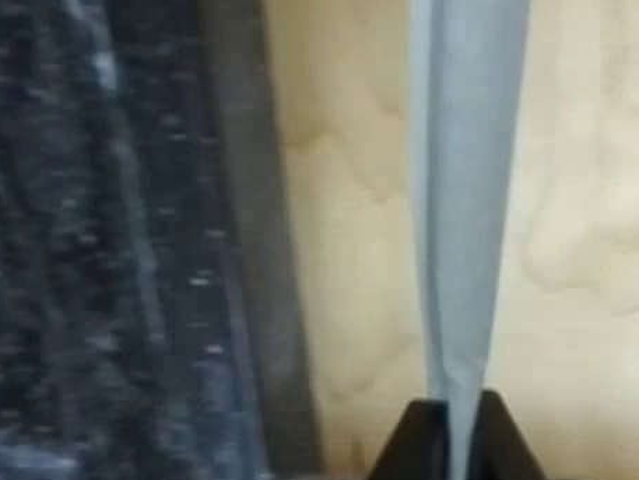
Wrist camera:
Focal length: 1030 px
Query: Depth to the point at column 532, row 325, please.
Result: approx. 37.5 cm
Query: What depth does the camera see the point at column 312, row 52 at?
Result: approx. 36.6 cm
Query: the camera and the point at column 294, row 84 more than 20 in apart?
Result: nope
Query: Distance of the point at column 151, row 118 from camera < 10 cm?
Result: nope
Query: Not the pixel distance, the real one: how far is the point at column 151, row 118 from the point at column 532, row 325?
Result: approx. 19.2 cm
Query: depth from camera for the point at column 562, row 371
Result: approx. 37.5 cm
